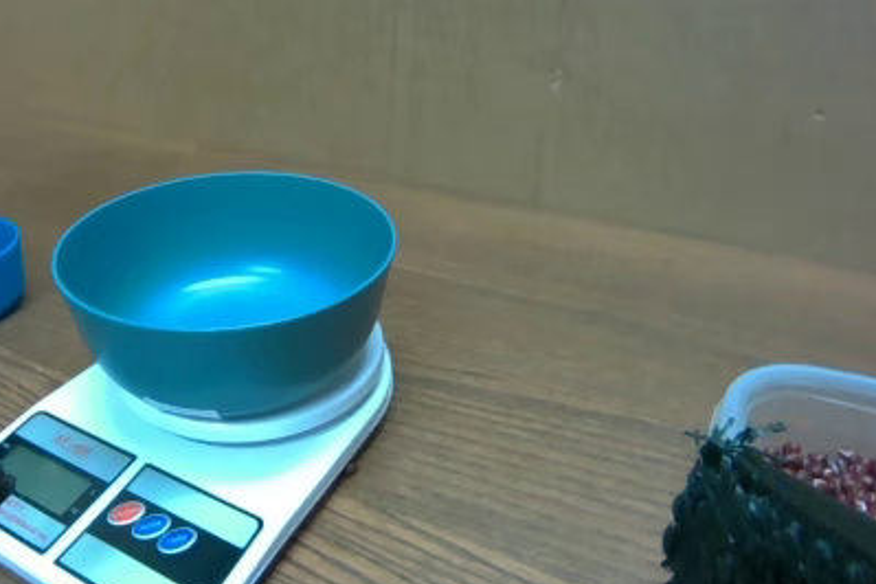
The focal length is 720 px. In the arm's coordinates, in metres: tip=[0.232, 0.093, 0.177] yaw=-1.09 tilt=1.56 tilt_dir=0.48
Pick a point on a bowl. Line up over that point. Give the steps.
Bowl: at (225, 297)
Where the gripper would land: below the image
Error right in the image ≈ -0.070 m
Error up in the image ≈ 0.289 m
Image right, in the arm's axes = (cos(yaw), sin(yaw)) = (cos(-1.09), sin(-1.09)) = (0.462, -0.887)
Image up, in the arm's axes = (-sin(yaw), cos(yaw)) = (0.887, 0.462)
Move = error right × image right + error up × image up = -0.070 × (0.462, -0.887) + 0.289 × (0.887, 0.462) = (0.224, 0.196) m
Target = tip + move = (0.232, 0.093) + (0.224, 0.196) = (0.456, 0.289) m
Length of the move = √(0.224² + 0.196²) = 0.298 m
Already lined up (within 0.02 m)? 0.298 ≥ 0.02, so no
